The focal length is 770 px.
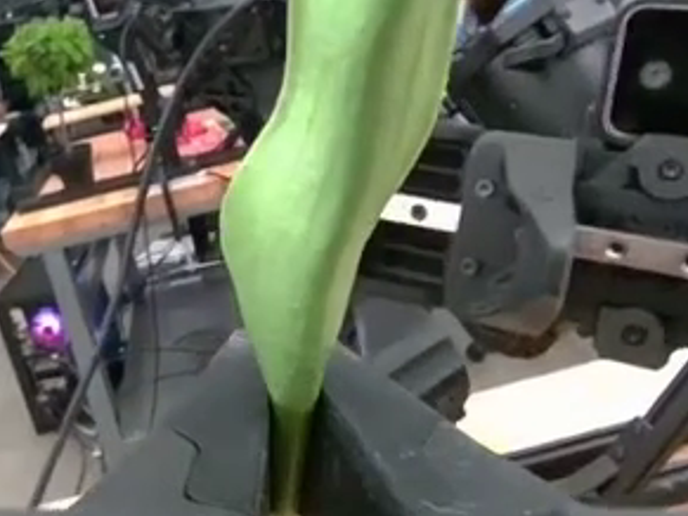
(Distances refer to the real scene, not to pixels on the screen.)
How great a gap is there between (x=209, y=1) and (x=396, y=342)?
0.779ft

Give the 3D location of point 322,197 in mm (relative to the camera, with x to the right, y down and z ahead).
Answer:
(-3, -6, 81)

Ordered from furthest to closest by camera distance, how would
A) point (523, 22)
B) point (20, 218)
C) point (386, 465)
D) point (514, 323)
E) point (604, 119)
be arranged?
point (20, 218) > point (523, 22) > point (604, 119) > point (514, 323) > point (386, 465)

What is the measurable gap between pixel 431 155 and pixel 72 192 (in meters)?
1.667

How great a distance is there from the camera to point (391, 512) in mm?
63

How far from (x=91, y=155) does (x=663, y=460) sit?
169.4 centimetres

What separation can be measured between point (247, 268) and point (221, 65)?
38.2cm

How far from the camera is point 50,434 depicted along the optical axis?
2413 mm

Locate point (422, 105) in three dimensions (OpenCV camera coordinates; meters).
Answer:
(0.008, -0.017, 0.085)

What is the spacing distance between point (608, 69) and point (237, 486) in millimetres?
223

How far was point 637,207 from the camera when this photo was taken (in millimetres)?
244

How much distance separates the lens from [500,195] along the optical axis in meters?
0.236

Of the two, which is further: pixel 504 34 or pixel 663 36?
pixel 504 34

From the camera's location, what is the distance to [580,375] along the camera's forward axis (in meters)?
0.711

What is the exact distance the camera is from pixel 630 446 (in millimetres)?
548

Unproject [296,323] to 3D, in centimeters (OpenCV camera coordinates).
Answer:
(-0.5, 0.7, 8.4)

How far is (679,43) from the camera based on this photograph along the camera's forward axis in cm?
24.5

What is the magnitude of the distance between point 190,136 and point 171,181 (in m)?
0.269

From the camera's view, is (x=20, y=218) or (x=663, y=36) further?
(x=20, y=218)

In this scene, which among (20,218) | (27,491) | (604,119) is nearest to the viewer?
(604,119)

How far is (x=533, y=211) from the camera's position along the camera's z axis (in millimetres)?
215

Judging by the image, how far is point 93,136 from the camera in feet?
6.818
